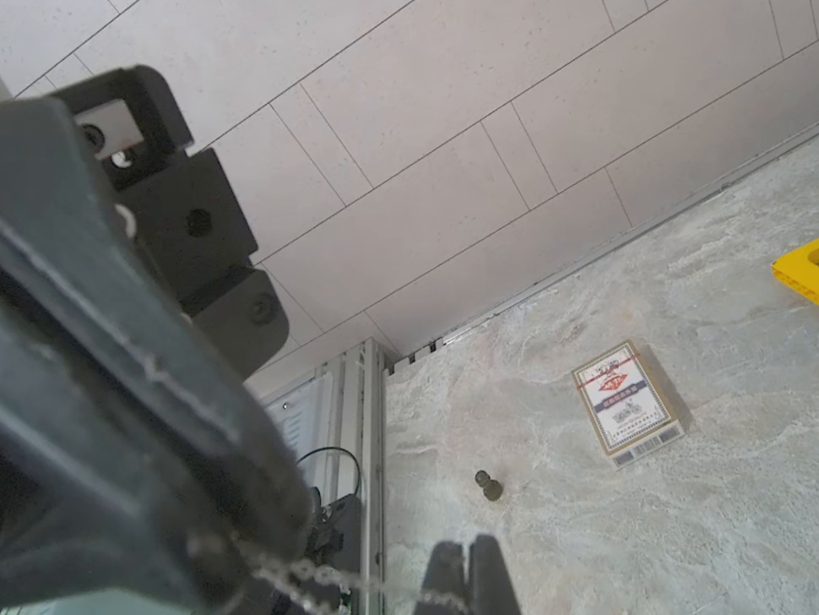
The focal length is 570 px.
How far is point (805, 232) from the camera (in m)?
0.502
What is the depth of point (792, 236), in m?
0.505
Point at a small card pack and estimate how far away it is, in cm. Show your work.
Position in the image: (635, 425)
Endpoints: (597, 358), (649, 451)
Span in the image = sqrt((649 - 597)^2 + (451 - 358)^2) = 107 px
True span ≈ 8.5 cm
Depth = focal length * true span / span in the image = 570 * 8.5 / 107 = 45.3 cm
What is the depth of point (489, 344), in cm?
62.2
